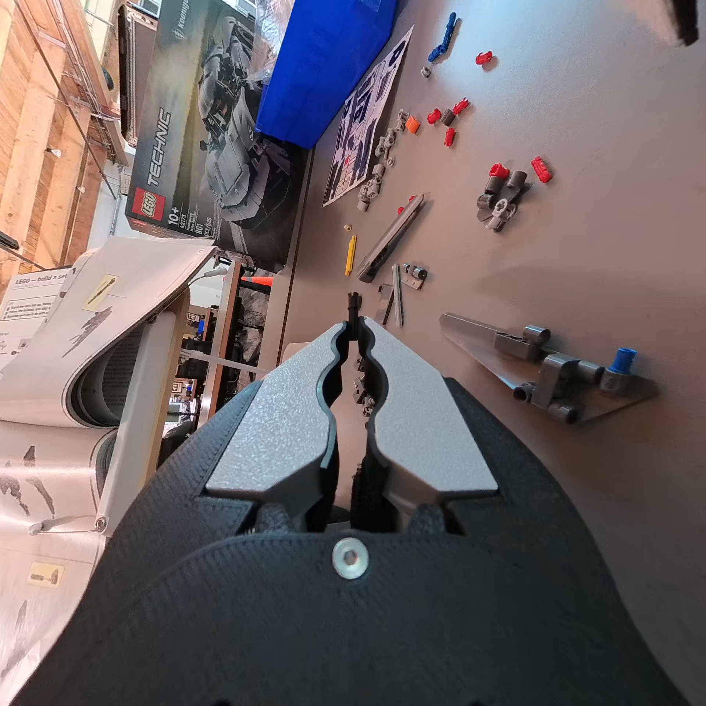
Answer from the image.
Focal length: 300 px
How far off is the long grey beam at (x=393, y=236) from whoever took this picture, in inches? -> 9.6
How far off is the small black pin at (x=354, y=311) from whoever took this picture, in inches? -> 5.6
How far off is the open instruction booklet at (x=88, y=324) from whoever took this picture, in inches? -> 12.6
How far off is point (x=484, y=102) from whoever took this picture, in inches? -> 7.5
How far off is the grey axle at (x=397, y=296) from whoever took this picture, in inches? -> 9.1
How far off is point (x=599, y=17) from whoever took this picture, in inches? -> 5.4
